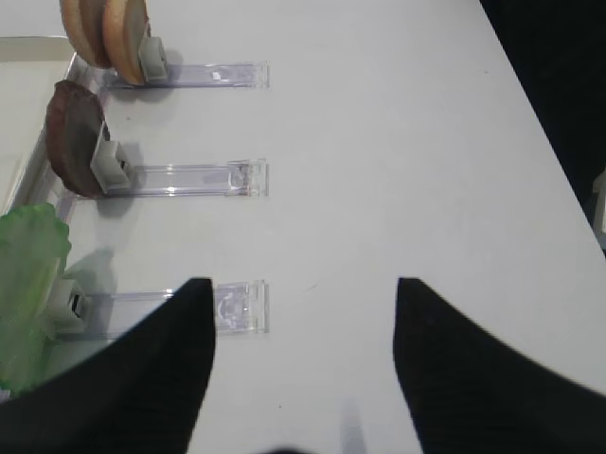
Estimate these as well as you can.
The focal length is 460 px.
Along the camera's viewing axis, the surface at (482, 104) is 18.5 in out.
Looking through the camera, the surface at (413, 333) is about 4.1 in away.
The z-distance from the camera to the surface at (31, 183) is 14.3 in.
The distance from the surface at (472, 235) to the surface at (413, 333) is 11.2 in.
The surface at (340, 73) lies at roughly 19.3 in from the camera.
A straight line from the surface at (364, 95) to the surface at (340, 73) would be 1.6 in long.
